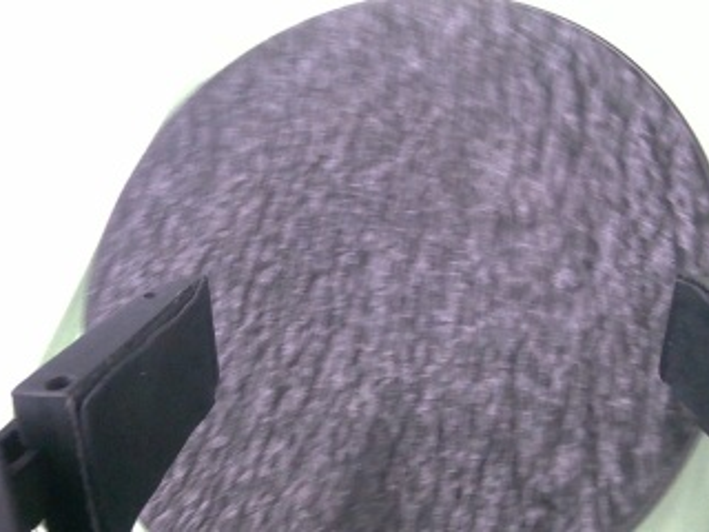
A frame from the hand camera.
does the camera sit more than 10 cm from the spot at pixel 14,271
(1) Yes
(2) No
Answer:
1
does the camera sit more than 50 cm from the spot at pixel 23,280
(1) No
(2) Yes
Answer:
1
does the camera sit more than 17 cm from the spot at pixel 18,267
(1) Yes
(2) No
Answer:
1
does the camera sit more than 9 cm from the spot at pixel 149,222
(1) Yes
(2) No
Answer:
1
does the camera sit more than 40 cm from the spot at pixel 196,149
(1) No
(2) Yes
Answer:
1
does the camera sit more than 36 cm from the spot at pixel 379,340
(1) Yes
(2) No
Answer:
2
